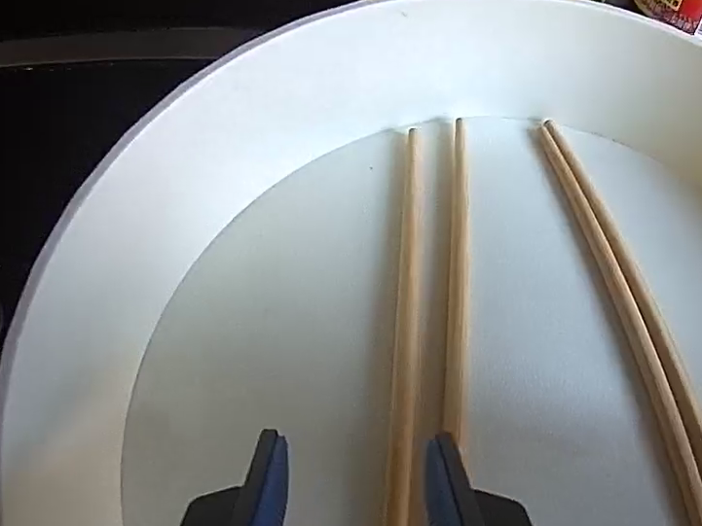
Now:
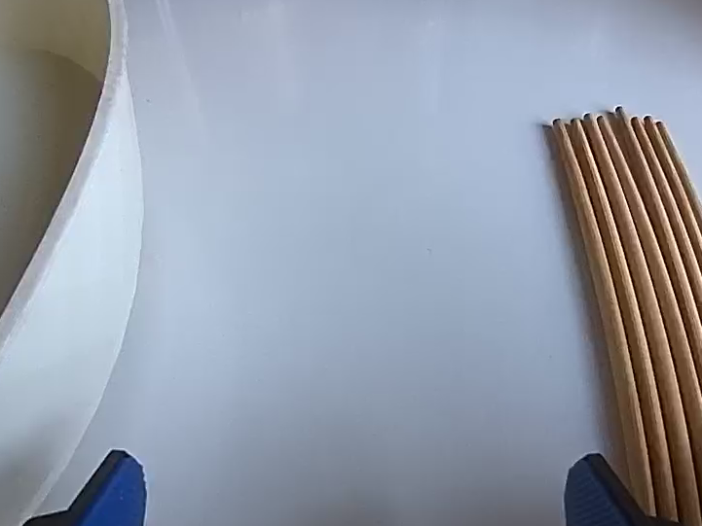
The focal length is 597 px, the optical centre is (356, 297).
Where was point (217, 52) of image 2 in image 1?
out of view
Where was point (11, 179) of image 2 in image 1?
out of view
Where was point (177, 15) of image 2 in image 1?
out of view
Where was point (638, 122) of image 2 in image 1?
out of view
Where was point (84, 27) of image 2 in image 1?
out of view
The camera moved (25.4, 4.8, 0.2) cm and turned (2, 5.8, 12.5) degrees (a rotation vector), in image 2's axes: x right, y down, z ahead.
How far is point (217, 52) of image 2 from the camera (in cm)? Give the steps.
Match in image 1: out of view, so can't triangulate
Estimated depth: about 26.2 cm
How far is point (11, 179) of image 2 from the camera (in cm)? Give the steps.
Match in image 1: out of view, so can't triangulate
Estimated depth: about 19.4 cm
